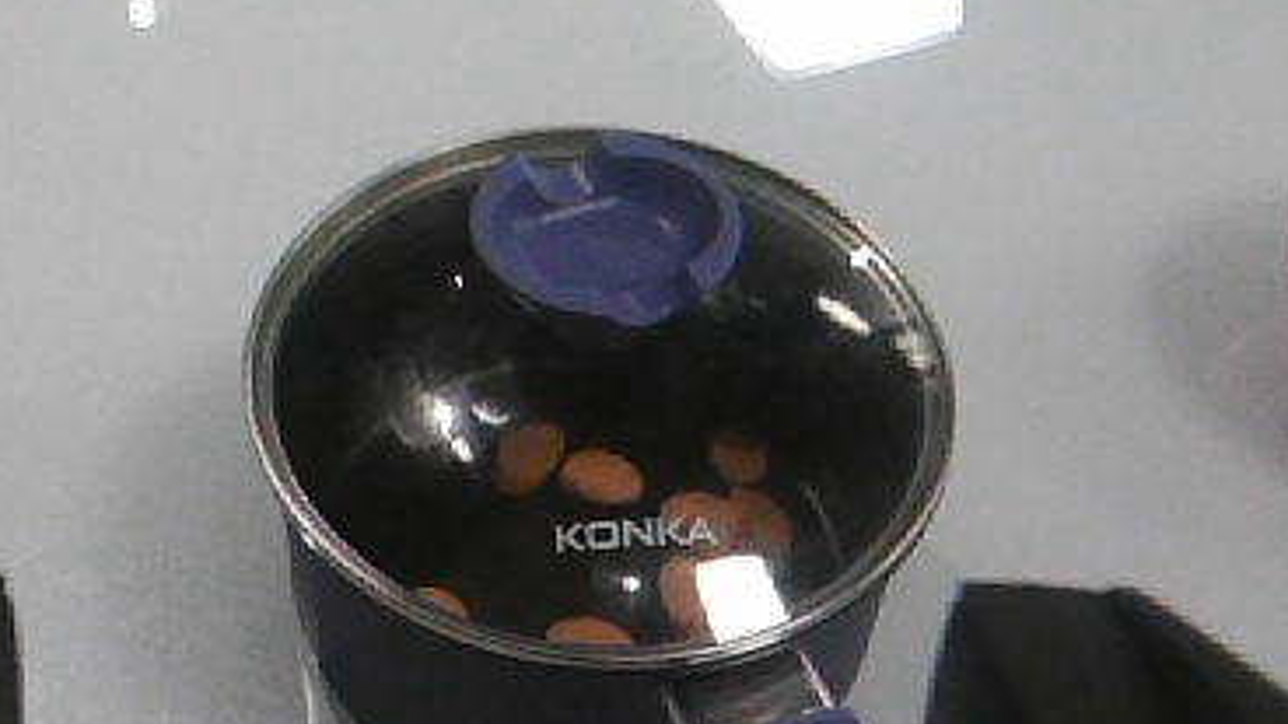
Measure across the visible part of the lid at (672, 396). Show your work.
True size ≈ 16.7 cm
Endpoints: (250, 396), (950, 396)
Size in pixels = 950 − 250 = 700 px
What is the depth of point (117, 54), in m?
0.638
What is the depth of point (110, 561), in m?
0.482
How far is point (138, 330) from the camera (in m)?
0.543
